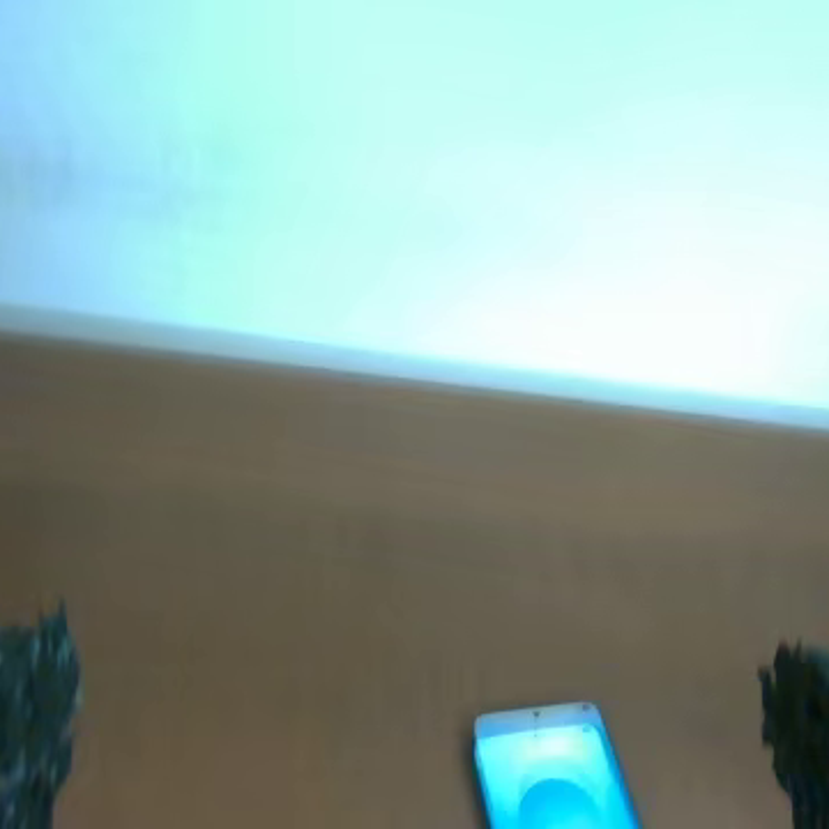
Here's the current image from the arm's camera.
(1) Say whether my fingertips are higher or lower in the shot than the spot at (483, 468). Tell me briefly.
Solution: In the shot, the fingertips appear lower than the spot at (483, 468).
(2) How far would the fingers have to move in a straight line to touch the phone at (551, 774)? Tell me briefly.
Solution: The phone at (551, 774) lies roughly 32.5 centimetres from the fingertips.
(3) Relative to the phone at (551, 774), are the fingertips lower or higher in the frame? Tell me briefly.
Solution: The fingertips are higher in the frame.
